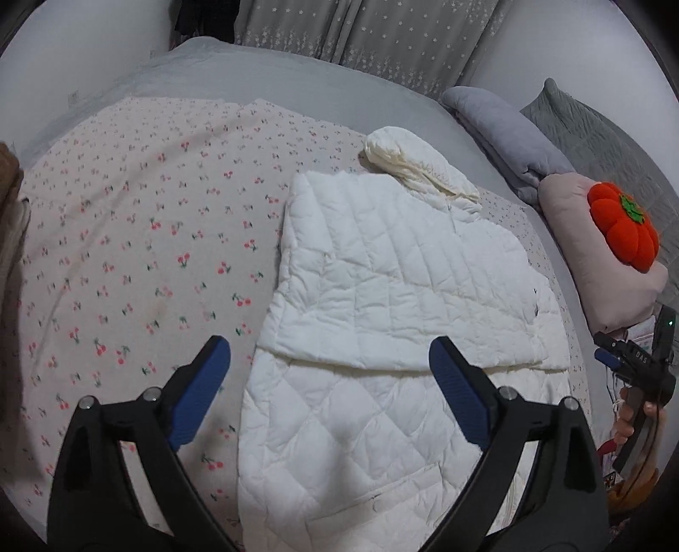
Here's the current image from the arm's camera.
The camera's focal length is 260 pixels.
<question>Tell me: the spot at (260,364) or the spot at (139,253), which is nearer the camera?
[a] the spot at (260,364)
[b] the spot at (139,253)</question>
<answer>a</answer>
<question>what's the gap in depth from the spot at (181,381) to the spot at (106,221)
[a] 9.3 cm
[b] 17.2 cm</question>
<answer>b</answer>
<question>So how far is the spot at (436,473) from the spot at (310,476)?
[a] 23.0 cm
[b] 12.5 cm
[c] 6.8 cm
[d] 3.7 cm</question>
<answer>b</answer>
